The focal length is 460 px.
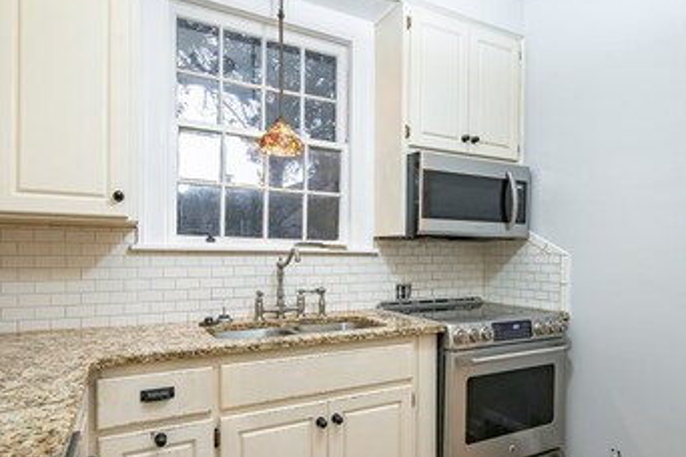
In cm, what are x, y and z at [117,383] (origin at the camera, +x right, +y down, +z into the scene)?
(-69, 49, 148)

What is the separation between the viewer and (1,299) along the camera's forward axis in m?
1.86

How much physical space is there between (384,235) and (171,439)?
1.41 meters

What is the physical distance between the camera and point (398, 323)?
2.05 meters

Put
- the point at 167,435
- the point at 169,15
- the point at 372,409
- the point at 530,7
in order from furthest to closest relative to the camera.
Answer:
the point at 530,7
the point at 169,15
the point at 372,409
the point at 167,435

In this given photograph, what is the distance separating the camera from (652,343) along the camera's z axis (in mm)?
1956

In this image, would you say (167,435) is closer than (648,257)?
Yes

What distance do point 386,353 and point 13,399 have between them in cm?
126

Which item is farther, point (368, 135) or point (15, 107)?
point (368, 135)

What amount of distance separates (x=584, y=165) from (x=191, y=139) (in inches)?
78.2

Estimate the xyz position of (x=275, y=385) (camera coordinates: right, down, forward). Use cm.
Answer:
(-24, 59, 170)

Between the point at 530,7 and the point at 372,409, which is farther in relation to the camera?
the point at 530,7

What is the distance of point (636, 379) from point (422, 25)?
2.05 m

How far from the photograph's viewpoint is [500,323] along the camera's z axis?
82.5 inches

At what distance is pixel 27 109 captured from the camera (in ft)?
5.45

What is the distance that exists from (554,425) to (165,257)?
2.09 m

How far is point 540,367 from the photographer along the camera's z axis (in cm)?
222

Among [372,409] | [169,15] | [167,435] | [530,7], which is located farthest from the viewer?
[530,7]

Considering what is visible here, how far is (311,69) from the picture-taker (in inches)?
103

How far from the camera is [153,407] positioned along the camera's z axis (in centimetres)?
153

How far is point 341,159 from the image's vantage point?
105 inches

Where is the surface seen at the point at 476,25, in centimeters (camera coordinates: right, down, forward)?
(76, -112, 257)

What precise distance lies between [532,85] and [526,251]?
974 millimetres
